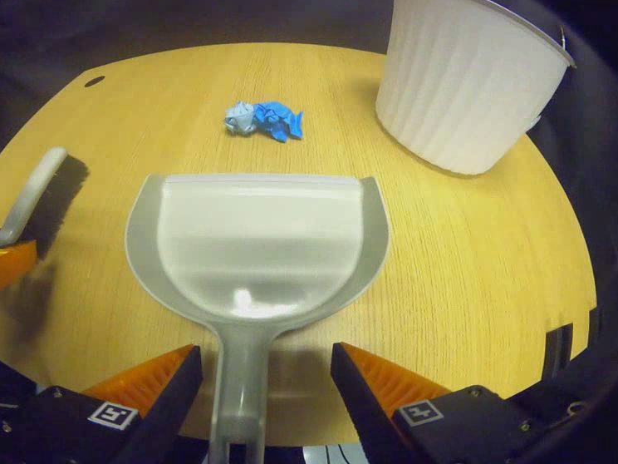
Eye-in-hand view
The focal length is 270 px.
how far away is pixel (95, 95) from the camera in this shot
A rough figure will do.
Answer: 328 millimeters
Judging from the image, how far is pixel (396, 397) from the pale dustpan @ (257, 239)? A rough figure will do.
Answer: 164 millimeters
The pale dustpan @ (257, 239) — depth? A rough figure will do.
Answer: 210 millimeters
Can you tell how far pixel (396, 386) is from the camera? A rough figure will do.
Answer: 95 millimeters
